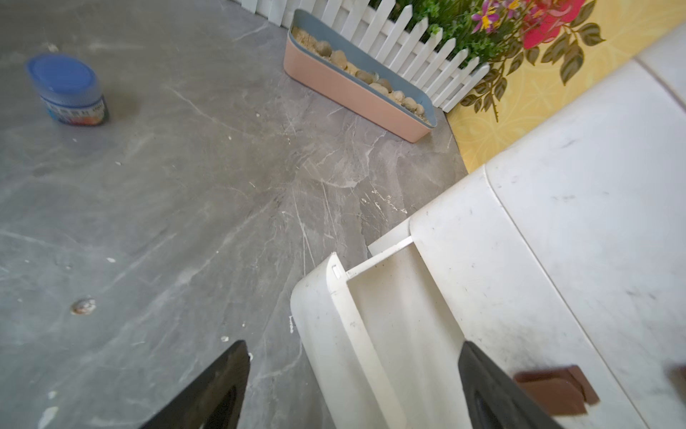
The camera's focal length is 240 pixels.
How far left or right should I steer the arm to line up with the blue can?
[A] right 19.9cm [B] left 19.9cm
B
How far must the end effector move forward until its tips are level with the blue can?
[A] 6.1cm [B] 4.2cm [C] 8.7cm [D] 12.4cm
D
I'm the arm. In my wrist camera, how far is the blue can above or below where I'm pointing?
[A] down 9.1cm [B] up 9.1cm
B
